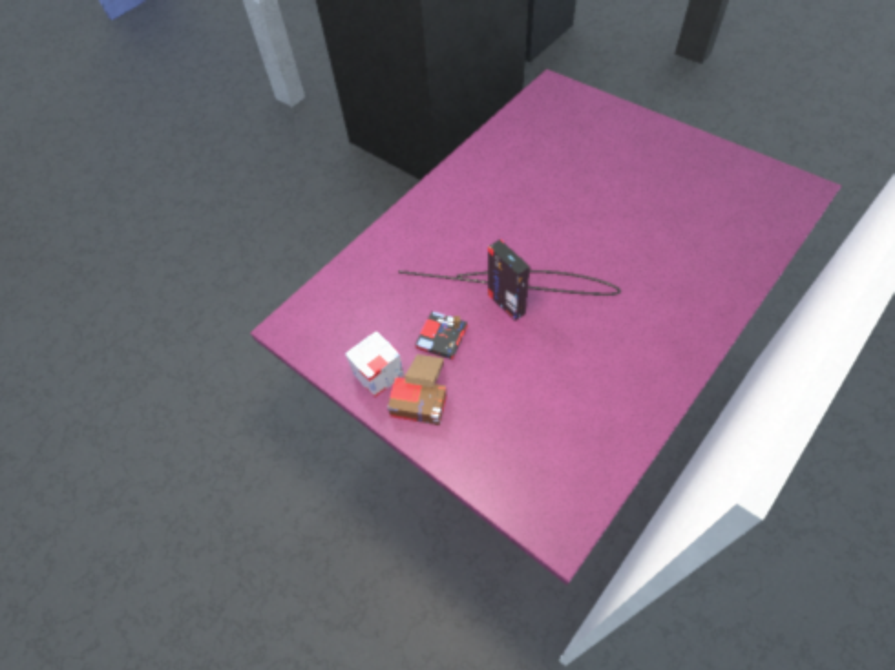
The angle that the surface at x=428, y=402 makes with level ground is 0 deg.
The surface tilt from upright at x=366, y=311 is 90 deg.
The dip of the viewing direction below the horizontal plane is 57 deg.
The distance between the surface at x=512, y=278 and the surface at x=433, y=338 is 19.9 centimeters.
